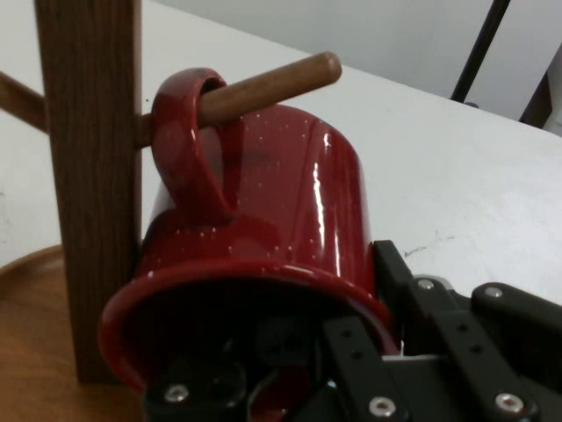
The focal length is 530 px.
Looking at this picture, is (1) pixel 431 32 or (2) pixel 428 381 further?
(1) pixel 431 32

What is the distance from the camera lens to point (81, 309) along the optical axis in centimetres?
19.3

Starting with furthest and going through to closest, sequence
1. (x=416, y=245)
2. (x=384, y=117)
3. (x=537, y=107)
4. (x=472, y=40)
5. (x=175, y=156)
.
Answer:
1. (x=537, y=107)
2. (x=472, y=40)
3. (x=384, y=117)
4. (x=416, y=245)
5. (x=175, y=156)

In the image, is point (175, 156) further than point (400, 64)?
No

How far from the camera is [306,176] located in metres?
0.17

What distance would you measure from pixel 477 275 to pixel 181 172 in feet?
0.95

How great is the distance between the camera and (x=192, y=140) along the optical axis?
5.29 inches

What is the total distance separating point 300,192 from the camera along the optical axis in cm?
16.0

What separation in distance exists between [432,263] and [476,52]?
0.41 metres

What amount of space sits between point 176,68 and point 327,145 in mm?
351

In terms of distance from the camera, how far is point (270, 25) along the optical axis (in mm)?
958

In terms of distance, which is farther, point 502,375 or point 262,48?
point 262,48

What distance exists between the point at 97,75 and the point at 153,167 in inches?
9.85

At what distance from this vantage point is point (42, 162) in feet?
1.20

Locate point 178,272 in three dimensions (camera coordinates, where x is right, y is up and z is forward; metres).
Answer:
(-0.026, -0.016, 0.134)

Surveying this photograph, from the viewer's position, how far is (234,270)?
0.13 meters

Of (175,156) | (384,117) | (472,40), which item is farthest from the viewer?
(472,40)

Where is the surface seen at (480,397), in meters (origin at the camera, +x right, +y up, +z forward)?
(0.035, -0.033, 0.094)

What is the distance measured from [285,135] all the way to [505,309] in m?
0.09

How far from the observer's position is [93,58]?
0.438 feet

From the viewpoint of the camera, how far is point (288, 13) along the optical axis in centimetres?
94.0

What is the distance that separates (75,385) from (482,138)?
0.44 meters

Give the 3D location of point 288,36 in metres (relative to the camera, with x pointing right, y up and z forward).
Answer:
(0.012, 0.315, 0.966)
